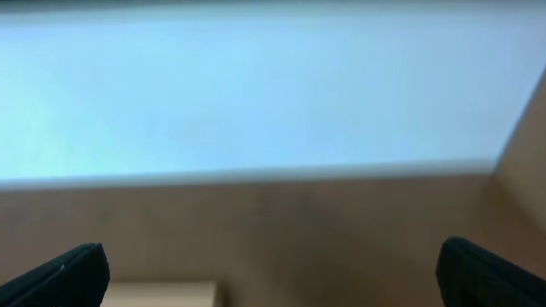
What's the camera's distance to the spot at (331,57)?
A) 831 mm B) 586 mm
B) 586 mm

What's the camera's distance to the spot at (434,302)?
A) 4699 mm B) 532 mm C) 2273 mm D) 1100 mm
B) 532 mm

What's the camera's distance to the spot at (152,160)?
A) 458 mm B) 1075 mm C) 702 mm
C) 702 mm

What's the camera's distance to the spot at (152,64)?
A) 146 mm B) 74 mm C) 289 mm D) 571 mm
D) 571 mm

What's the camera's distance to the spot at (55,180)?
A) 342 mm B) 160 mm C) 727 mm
C) 727 mm

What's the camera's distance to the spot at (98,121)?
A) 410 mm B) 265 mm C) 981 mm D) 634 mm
D) 634 mm

